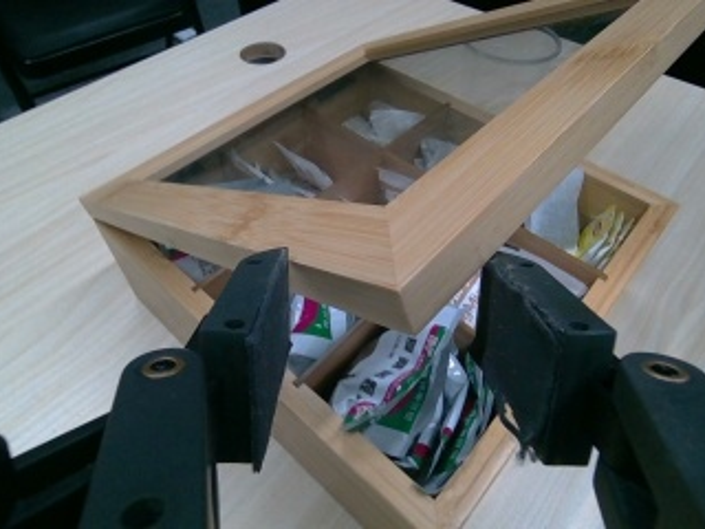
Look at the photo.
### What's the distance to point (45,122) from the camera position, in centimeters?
Approx. 43.2cm.

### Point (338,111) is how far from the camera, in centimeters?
Approx. 33.7cm.

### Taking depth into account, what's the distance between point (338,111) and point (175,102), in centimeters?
Approx. 20.4cm.

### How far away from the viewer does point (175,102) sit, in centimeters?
Approx. 45.4cm.

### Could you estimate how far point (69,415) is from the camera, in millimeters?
Approx. 261mm.

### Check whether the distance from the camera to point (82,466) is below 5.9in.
Yes.

